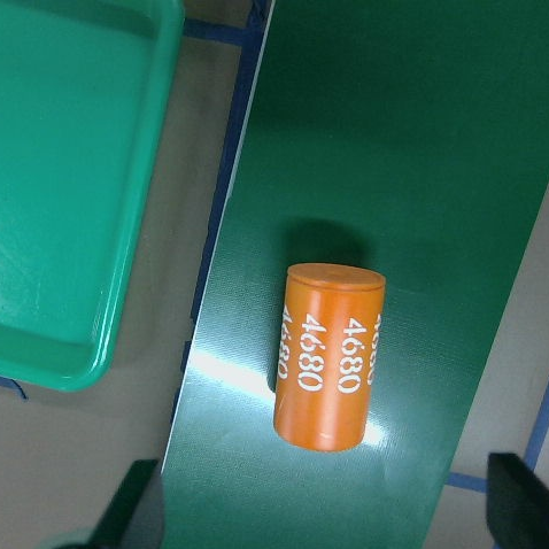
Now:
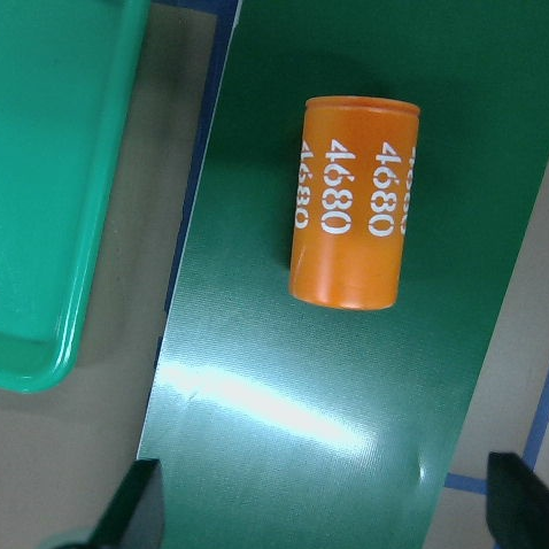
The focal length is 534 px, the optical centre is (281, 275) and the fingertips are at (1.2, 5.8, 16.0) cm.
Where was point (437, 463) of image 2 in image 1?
[434, 471]
